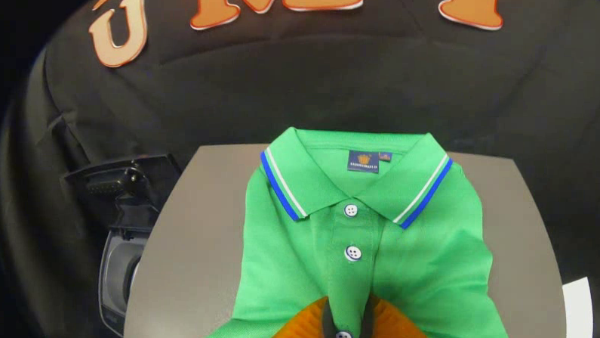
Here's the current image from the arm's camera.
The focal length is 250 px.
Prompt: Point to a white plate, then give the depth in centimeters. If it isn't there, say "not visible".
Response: not visible

Prompt: Locate the folded green polo shirt and estimate the distance from the camera (centimeters). If it isn't there, say "not visible".
Response: (387, 249), 15.2 centimeters

Prompt: camera distance: the spot at pixel (243, 94) less than the spot at pixel (255, 165)? Write 1 for yes and 0 for no.
Response: 0

